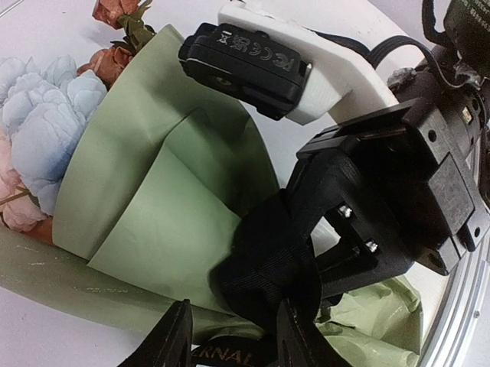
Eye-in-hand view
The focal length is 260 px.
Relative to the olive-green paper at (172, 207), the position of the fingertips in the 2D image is lower.
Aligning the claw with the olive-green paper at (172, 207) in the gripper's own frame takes 0.03m to the left and 0.03m up.
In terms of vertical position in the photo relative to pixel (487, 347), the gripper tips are further up.
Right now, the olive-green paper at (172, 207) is 0.05m from the gripper tips.
